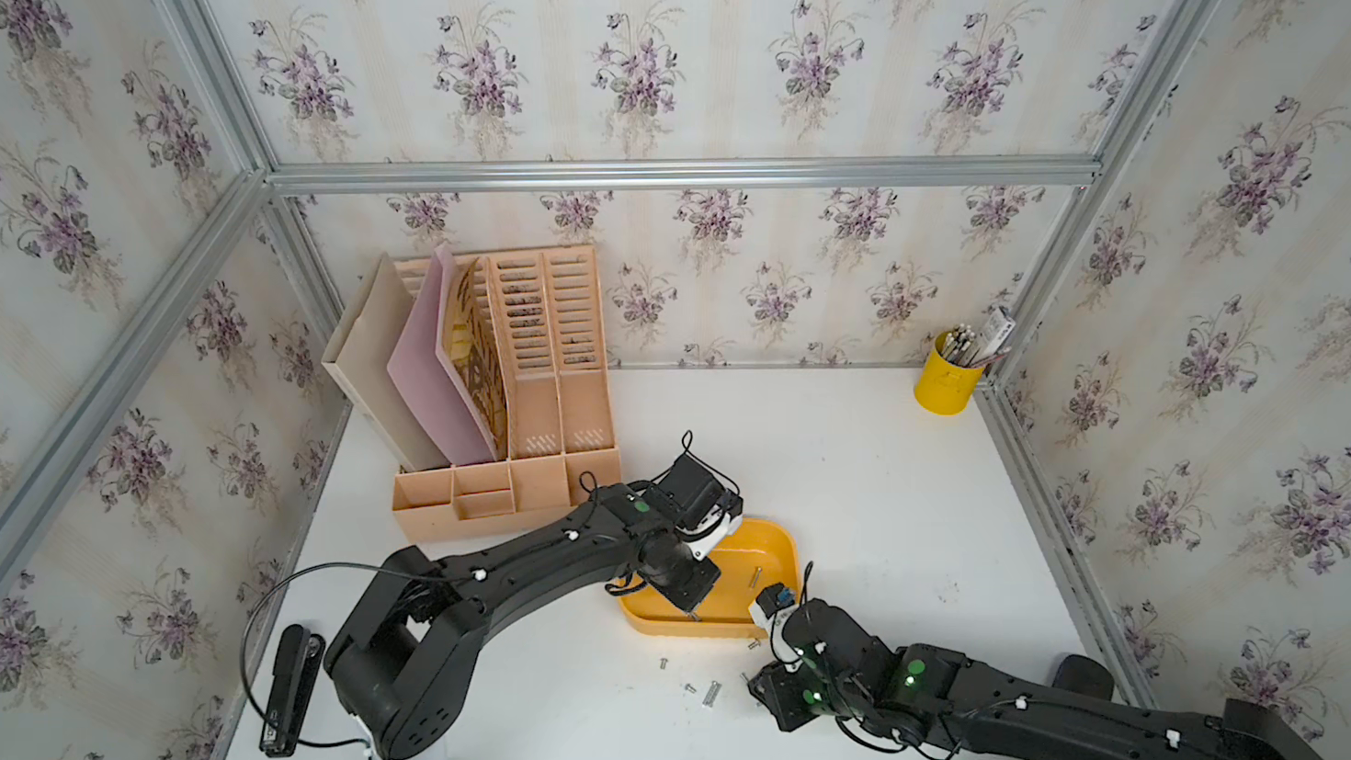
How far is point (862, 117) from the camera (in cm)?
94.4
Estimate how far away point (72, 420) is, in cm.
63.9
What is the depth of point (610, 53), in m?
0.88
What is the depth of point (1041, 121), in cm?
94.1
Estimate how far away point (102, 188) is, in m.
0.70
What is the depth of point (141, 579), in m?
0.76
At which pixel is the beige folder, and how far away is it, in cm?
(362, 351), 84.8 cm
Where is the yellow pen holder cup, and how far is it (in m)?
(945, 385), 1.115 m
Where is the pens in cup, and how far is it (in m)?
(979, 349), 1.092 m
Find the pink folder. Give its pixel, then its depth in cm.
(439, 408), 95.1 cm
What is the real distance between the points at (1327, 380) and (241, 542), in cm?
133.0
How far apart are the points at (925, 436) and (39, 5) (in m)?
1.24
